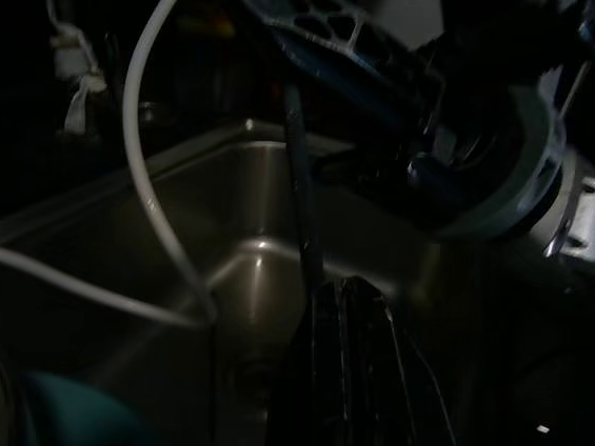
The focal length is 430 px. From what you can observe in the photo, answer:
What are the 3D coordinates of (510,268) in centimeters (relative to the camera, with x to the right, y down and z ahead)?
(9.2, 2.0, 18.3)

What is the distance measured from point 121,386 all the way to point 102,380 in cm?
1.9

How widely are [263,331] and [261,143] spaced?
0.246 metres

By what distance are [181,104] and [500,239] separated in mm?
493

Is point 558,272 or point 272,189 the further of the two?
point 272,189

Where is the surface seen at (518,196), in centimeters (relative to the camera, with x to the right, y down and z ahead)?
(7.3, -0.9, 14.0)

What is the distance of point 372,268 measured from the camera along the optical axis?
1.976ft

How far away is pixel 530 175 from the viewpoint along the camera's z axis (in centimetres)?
13.8

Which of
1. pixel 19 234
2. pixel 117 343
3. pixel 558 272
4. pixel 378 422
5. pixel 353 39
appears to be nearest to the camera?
pixel 378 422

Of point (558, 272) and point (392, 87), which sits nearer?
point (392, 87)

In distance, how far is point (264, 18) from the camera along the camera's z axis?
0.105 meters

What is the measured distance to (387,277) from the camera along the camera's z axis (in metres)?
0.595

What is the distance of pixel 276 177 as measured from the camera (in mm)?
595

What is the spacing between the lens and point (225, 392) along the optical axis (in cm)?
44.7

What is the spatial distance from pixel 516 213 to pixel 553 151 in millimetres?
23

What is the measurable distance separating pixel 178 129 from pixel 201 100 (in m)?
0.073

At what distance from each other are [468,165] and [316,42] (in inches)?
2.76

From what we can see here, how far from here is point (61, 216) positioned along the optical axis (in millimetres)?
358

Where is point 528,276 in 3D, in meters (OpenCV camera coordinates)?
(0.099, 0.023, 0.182)

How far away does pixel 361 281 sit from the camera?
9.4 centimetres

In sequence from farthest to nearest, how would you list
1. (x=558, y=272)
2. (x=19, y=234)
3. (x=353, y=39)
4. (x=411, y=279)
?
(x=411, y=279) → (x=19, y=234) → (x=558, y=272) → (x=353, y=39)

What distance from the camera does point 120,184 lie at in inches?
16.13

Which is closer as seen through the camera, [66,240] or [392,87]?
[392,87]
